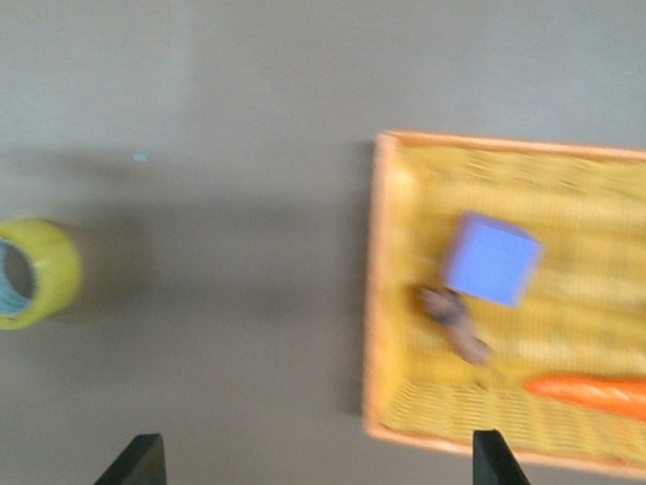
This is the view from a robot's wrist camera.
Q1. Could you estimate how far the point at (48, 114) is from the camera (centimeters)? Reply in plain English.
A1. 56.5 cm, roughly.

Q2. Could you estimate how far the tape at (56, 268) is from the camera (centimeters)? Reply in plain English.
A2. 55.2 cm, roughly.

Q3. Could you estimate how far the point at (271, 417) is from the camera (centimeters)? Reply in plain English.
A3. 57.2 cm, roughly.

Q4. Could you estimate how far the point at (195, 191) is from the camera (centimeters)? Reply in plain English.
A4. 55.0 cm, roughly.

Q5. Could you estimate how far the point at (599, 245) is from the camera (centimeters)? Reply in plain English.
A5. 48.3 cm, roughly.

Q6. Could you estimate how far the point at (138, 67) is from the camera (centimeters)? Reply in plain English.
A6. 54.1 cm, roughly.

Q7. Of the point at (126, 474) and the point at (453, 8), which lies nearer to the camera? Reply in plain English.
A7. The point at (126, 474) is in front.

